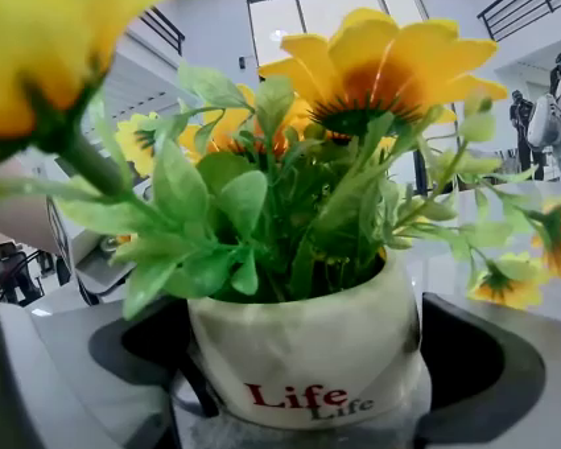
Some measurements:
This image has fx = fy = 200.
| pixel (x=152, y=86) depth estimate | 6.8 ft |
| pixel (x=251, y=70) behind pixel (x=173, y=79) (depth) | 1.1 ft |
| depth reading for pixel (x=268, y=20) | 7.3 ft |
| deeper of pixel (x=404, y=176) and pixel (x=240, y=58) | pixel (x=404, y=176) |
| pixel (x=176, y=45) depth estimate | 7.0 ft |
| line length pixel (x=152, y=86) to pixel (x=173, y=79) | 1.0 ft |
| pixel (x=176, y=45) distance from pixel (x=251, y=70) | 4.2 ft |
